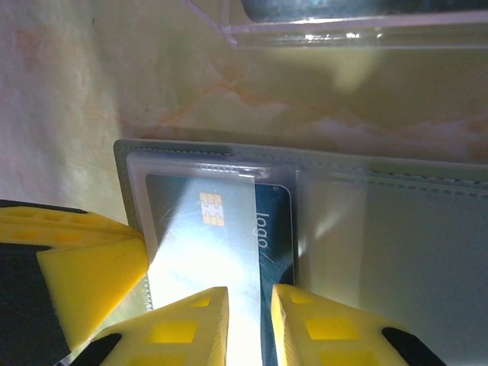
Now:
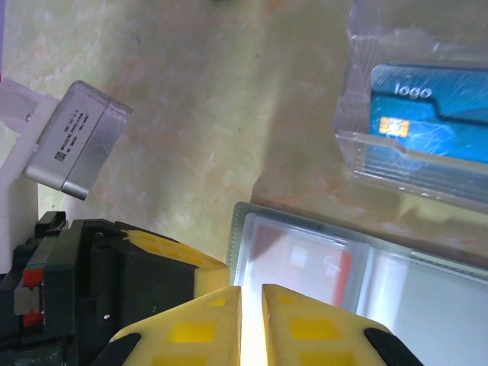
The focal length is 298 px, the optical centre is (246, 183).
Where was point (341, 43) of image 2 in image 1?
out of view
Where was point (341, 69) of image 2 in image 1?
out of view
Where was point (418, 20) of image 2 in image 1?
out of view
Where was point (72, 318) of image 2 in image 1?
out of view
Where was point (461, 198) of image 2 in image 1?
[464, 24]
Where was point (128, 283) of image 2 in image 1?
out of view
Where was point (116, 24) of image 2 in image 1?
out of view
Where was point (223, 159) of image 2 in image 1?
[91, 78]
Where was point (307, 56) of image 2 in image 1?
out of view
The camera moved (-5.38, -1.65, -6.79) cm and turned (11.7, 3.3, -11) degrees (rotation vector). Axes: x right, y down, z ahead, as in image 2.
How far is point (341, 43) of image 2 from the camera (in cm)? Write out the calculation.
Same point in image 1: out of view, so can't triangulate
Depth ≈ 15.9 cm
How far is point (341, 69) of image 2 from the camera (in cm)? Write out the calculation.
Same point in image 1: out of view, so can't triangulate
Depth ≈ 15.9 cm
